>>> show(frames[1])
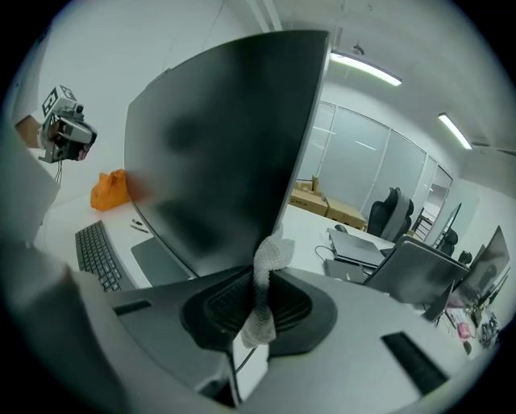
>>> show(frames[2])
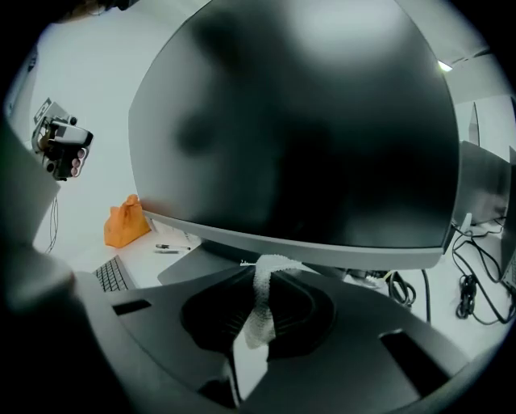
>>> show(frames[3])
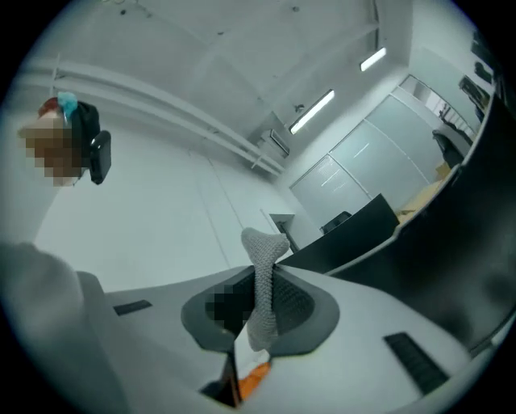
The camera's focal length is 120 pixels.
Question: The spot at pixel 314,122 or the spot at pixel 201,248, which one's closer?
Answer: spot at pixel 201,248

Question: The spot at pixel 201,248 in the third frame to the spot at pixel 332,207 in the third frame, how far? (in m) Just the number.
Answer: 2.44

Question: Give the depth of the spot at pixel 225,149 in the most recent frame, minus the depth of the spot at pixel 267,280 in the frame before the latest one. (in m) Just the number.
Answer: 2.30

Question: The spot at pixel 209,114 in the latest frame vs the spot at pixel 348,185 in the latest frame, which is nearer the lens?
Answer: spot at pixel 209,114 in the latest frame

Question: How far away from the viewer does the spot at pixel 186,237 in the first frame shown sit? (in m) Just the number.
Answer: 0.14

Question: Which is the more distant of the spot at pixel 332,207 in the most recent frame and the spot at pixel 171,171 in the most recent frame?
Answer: spot at pixel 332,207 in the most recent frame

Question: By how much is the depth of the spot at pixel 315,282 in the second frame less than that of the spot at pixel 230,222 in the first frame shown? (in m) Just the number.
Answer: 0.03

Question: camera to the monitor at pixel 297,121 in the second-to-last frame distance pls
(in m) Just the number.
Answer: 0.06

